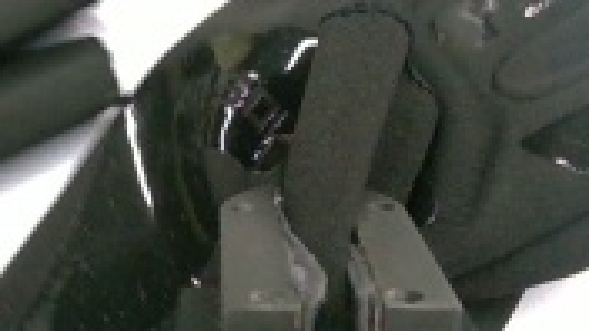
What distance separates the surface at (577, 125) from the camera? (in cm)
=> The surface at (577, 125) sits about 13.4 centimetres away.
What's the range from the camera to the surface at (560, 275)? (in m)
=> Roughly 0.118 metres.
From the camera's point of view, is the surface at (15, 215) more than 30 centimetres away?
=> nope
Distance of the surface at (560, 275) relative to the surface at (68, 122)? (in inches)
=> ~3.9 inches
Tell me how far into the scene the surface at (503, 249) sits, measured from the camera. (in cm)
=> Approximately 11.9 centimetres.
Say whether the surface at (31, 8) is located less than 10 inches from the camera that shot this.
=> yep
